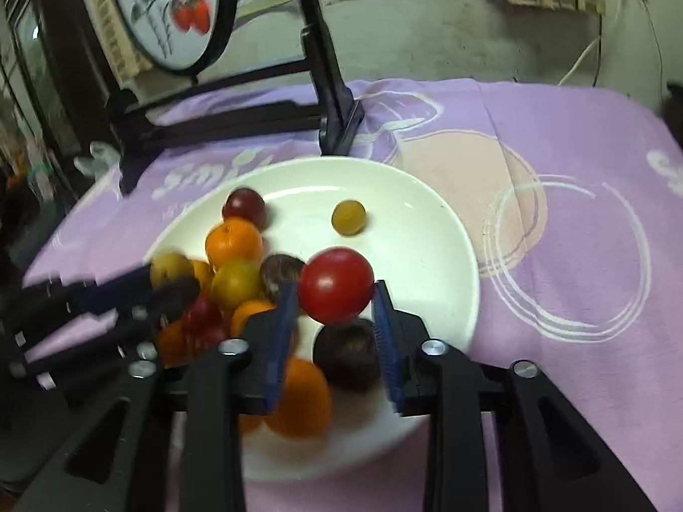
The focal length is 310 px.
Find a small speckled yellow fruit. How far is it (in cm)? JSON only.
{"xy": [348, 218], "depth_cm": 23.3}
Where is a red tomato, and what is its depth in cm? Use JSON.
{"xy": [337, 282], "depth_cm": 10.5}
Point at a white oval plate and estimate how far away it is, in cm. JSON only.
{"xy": [415, 243], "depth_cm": 21.2}
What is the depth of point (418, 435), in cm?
13.1
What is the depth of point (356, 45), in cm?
84.3
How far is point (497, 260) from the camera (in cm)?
19.1
